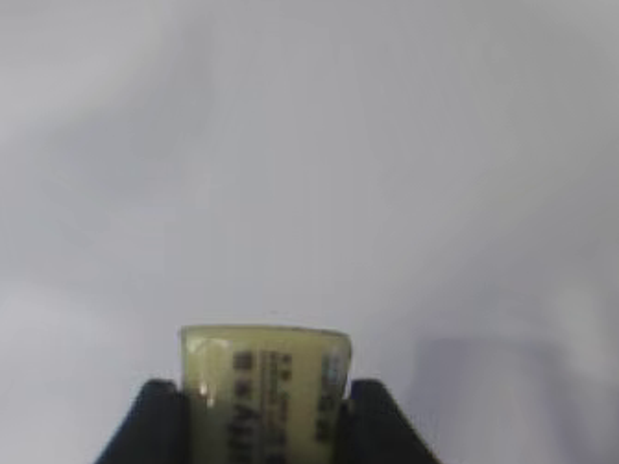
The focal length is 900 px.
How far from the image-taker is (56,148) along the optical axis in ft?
0.591

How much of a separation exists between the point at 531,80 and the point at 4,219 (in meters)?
0.111

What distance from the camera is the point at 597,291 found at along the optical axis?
190 millimetres

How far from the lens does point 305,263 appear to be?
0.185 meters

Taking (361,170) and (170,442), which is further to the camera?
(361,170)

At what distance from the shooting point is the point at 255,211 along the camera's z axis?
18.4 cm

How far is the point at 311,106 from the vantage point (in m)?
0.185

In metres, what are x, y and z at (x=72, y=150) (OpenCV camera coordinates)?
(-0.048, -0.016, 0.181)

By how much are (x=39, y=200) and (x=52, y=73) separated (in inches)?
1.02

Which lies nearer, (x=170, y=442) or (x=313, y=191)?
(x=170, y=442)

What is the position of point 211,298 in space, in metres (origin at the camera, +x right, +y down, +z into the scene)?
(-0.020, 0.013, 0.183)

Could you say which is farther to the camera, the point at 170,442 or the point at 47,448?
the point at 47,448

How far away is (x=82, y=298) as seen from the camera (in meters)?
0.180

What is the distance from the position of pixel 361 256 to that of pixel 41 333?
6.6 cm

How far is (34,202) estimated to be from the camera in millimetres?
180

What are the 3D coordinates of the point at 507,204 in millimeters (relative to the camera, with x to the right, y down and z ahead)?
(41, -6, 189)

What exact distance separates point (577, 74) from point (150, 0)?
0.089m

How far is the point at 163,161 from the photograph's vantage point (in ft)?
0.598

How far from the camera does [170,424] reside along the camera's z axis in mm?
101

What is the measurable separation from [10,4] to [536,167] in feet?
0.368
